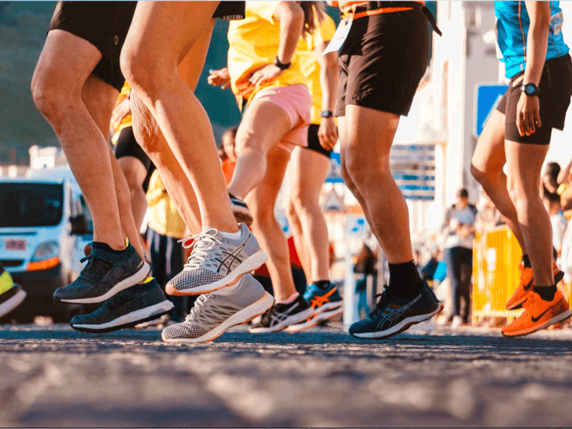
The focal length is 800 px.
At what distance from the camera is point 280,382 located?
3.81 ft

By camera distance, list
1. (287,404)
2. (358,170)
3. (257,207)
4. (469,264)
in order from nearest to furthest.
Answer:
(287,404), (358,170), (257,207), (469,264)

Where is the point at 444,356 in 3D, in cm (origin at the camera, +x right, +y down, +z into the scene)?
(36, 32, 182)

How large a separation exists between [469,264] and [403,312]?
5.93 metres

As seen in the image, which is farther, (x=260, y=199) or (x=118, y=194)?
(x=260, y=199)

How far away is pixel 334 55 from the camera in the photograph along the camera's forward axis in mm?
4924

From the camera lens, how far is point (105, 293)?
3.00m

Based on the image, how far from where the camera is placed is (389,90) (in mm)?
3362

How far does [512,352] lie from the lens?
213 cm

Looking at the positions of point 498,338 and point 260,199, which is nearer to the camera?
point 498,338

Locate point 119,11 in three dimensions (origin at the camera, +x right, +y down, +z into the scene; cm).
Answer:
(-70, -85, 335)

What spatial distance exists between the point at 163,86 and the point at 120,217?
3.74ft

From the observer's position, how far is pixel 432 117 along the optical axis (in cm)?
3930

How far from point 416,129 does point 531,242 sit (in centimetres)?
2737

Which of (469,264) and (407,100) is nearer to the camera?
(407,100)

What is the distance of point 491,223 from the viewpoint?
9.16m

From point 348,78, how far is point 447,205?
30266mm

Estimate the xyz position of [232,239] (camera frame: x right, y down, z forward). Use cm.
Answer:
(-17, 8, 254)

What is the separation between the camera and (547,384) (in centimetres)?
121

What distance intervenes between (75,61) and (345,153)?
3.86 ft

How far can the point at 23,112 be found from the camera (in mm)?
57779

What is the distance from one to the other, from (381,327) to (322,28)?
2.51 metres

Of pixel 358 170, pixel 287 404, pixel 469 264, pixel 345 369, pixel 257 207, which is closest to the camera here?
pixel 287 404
